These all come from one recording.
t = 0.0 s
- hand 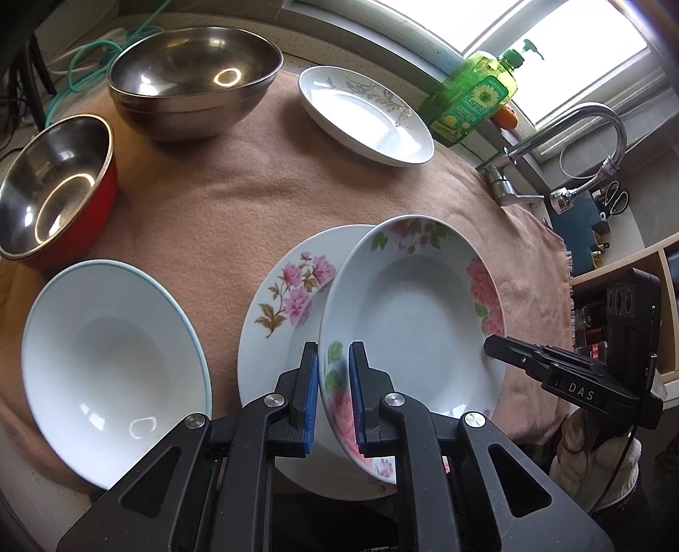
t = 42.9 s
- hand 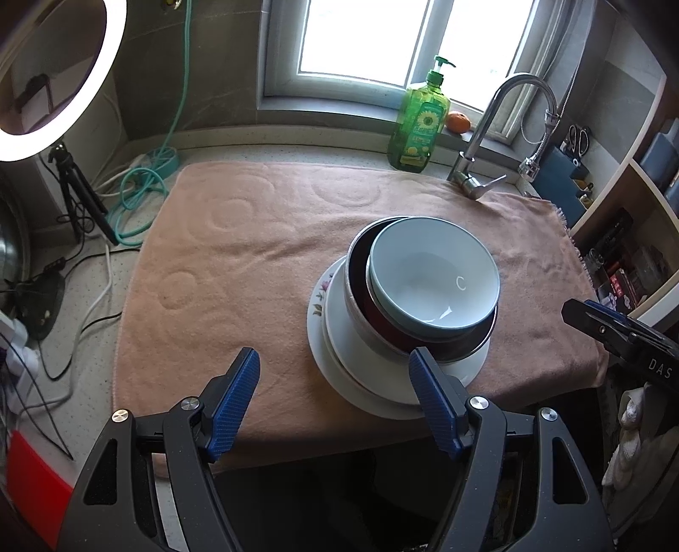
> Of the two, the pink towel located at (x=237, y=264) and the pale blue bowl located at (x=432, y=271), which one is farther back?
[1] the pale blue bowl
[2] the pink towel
[2]
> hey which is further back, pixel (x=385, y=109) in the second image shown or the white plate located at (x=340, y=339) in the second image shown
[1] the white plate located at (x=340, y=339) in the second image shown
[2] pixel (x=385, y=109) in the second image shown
[2]
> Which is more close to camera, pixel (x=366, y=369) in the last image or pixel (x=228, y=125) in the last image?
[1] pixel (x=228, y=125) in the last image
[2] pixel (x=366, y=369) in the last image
[2]
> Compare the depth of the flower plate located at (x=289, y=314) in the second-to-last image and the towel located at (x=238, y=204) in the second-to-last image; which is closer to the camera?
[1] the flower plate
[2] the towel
[1]
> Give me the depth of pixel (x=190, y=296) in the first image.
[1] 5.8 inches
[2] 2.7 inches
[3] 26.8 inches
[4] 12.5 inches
[1]
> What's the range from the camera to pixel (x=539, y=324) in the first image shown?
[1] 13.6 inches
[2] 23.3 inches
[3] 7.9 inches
[1]
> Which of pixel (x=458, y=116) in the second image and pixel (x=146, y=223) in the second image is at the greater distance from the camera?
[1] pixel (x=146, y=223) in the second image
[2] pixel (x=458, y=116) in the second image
[2]
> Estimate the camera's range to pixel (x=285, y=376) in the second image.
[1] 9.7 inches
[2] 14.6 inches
[1]
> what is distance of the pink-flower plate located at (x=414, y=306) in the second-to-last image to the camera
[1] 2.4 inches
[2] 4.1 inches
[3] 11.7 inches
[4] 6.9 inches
[4]
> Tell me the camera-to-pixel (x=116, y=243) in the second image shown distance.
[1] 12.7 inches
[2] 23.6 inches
[1]
